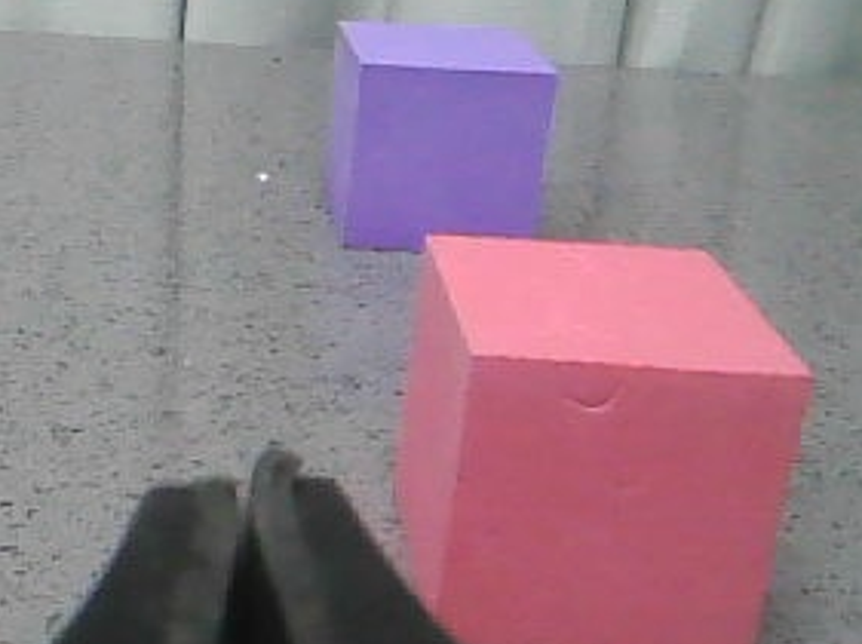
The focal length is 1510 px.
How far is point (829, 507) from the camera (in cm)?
34.4
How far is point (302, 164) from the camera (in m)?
0.548
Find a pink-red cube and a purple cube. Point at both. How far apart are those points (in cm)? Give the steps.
Pink-red cube: pixel (599, 424), depth ≈ 26.6 cm
Purple cube: pixel (443, 108), depth ≈ 46.0 cm
Difference in the image plane ≈ 7.2 cm
Depth difference = 46.0 - 26.6 = 19.4 cm
Total distance = √(difference in the image plane² + depth difference²) = √(7.2² + 19.4²) = 20.7 cm
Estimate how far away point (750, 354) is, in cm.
26.8
